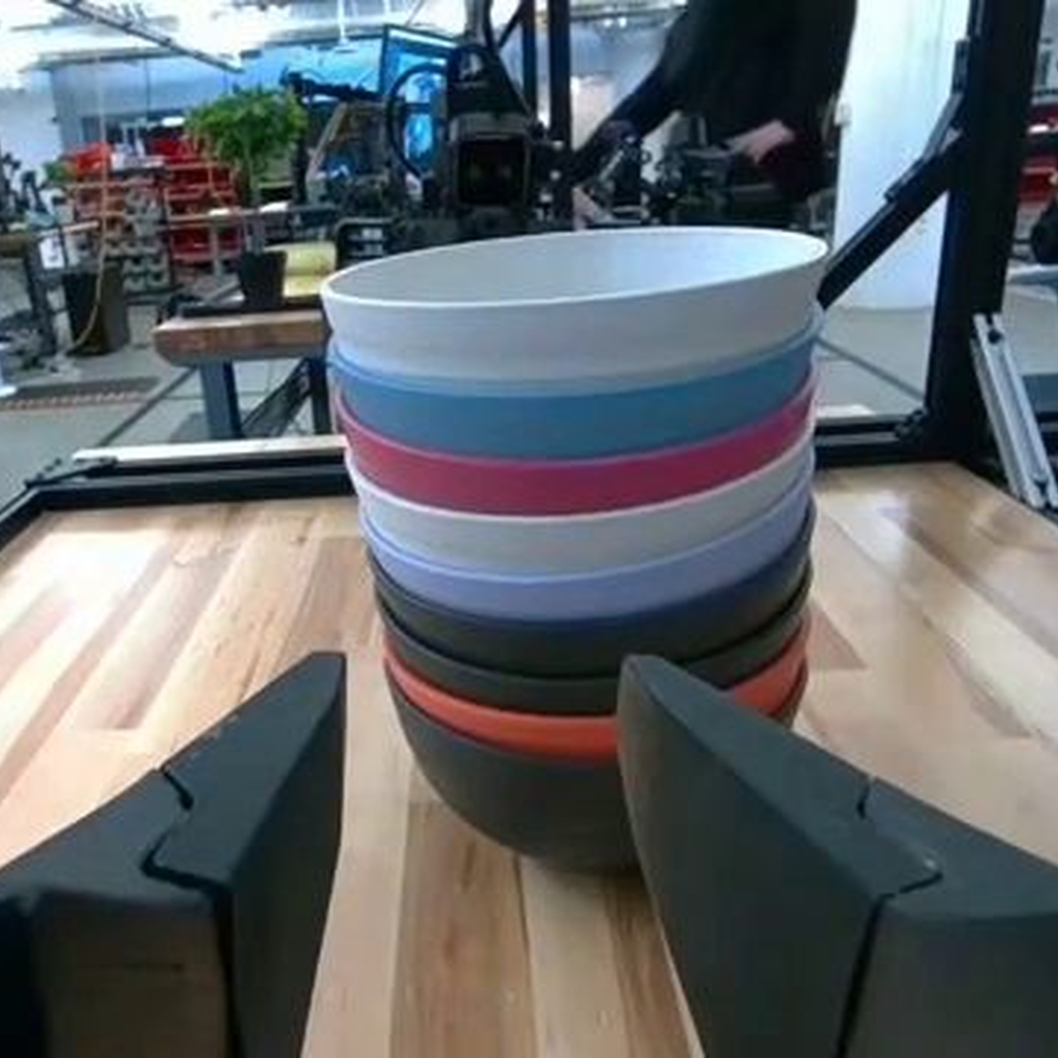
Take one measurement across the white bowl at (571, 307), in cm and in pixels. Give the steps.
Actual size ≈ 13.1 cm
Opposite edges: (332, 324), (816, 289)
Size in pixels = sqrt((816 - 332)^2 + (324 - 289)^2) = 485 px
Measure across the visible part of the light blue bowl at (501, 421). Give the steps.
Actual size ≈ 12.4 cm
Opposite edges: (354, 412), (803, 379)
Size in pixels = sqrt((803 - 354)^2 + (412 - 379)^2) = 450 px
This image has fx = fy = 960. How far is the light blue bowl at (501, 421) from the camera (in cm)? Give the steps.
Depth = focal length * actual size / size in pixels = 960 * 12.4 / 450 = 26.5 cm
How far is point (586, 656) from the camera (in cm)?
27.2
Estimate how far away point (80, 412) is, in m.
5.10
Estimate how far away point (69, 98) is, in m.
5.58
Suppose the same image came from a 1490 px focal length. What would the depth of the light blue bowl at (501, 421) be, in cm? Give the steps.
Depth = focal length * actual size / size in pixels = 1490 * 12.4 / 450 = 41.1 cm
